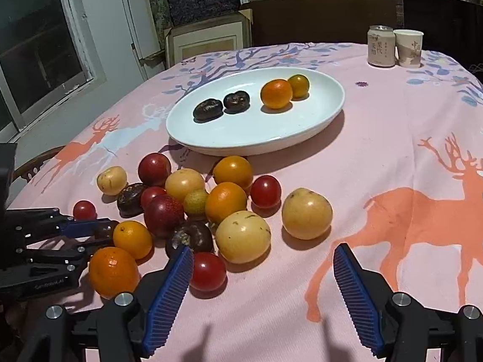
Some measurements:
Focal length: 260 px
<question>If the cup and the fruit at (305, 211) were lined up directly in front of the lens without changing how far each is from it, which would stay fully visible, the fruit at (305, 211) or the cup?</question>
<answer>The fruit.</answer>
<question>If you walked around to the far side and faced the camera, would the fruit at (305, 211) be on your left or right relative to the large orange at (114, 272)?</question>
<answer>Left.</answer>
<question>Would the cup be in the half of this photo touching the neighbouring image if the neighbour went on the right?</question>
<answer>Yes.</answer>
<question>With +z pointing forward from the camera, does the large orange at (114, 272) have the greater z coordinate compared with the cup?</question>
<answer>No.</answer>
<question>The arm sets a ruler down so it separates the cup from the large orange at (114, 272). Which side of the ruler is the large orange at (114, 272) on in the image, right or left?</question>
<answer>Left.</answer>
